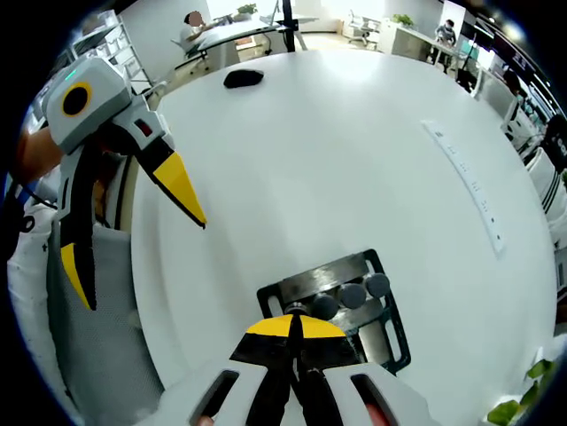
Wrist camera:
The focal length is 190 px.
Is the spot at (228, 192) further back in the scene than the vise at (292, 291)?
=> Yes
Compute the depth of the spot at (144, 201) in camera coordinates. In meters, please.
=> About 0.246 meters.
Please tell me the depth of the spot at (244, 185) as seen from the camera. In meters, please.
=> I'd estimate 0.238 meters.
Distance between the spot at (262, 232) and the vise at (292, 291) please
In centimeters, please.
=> I'd say 8.8 centimeters.
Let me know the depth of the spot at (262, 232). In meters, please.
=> That's 0.216 meters.
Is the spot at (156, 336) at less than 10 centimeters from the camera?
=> No
